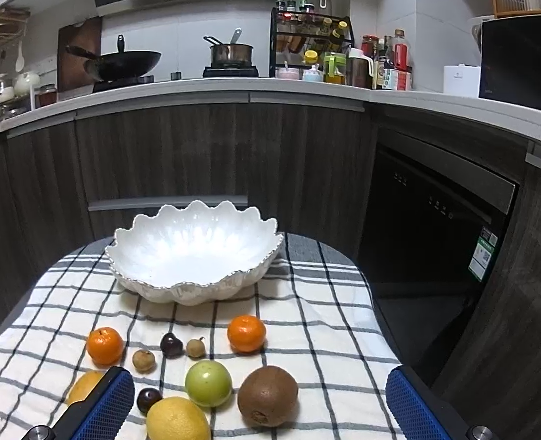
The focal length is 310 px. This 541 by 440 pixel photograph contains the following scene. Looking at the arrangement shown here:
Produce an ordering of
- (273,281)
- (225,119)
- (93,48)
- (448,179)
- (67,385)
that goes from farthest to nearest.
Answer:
(93,48) → (225,119) → (448,179) → (273,281) → (67,385)

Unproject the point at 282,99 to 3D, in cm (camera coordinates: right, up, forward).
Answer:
(3.9, 37.7, 89.7)

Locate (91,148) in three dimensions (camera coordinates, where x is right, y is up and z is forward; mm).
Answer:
(-605, 273, 908)

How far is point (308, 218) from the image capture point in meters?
1.057

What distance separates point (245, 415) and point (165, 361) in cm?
13.1

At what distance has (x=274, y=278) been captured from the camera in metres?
0.492

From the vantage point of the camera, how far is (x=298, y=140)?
3.118 ft

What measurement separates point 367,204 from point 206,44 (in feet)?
3.505

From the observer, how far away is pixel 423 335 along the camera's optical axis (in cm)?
60.1

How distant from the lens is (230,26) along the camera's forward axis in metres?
1.268

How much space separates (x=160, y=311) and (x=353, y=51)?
3.931 ft

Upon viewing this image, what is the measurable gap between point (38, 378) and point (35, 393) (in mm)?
24

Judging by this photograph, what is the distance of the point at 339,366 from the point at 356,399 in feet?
0.167

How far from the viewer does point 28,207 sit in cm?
95.3

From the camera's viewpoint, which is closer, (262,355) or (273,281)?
(262,355)

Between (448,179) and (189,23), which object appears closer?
(448,179)

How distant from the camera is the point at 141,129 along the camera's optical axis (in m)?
0.903

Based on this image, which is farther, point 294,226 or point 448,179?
point 294,226

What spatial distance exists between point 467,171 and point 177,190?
0.848m

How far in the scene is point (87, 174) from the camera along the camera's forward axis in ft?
3.090

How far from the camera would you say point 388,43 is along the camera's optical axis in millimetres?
916

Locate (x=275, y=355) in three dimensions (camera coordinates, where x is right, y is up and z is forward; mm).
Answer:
(7, -161, 340)

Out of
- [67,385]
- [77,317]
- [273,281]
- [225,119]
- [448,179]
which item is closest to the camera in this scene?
[67,385]
